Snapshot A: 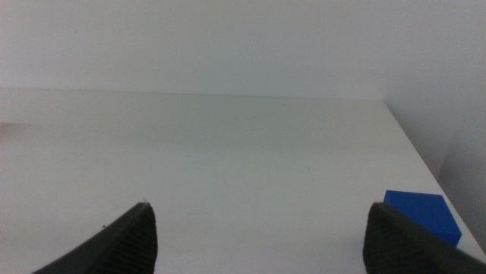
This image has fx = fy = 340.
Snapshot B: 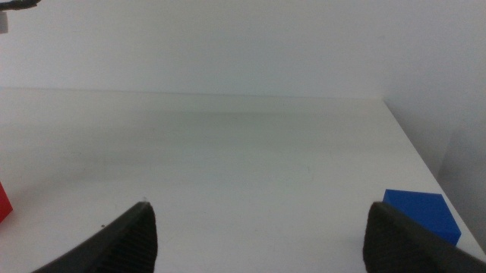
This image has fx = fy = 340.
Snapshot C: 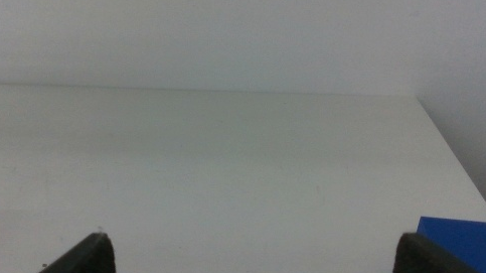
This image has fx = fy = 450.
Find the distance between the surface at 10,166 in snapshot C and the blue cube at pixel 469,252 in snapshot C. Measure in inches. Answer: 16.2 in.
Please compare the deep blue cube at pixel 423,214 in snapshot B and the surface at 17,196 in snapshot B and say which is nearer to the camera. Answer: The deep blue cube at pixel 423,214 in snapshot B.
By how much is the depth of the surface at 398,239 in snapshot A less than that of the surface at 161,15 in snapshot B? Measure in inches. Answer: 19.1 in.
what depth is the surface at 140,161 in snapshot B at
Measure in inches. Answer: 17.7 in.
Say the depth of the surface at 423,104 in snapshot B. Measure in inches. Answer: 24.7 in.
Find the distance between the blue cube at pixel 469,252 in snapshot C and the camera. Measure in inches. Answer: 11.1 in.
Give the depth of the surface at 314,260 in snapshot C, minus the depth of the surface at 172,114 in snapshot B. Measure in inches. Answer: -8.2 in.
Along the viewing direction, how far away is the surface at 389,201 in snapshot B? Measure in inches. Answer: 11.5 in.
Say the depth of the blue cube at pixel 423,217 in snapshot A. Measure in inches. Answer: 11.1 in.
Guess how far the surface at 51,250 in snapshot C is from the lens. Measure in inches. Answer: 14.1 in.
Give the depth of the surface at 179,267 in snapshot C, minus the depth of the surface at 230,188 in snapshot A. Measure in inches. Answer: -2.3 in.
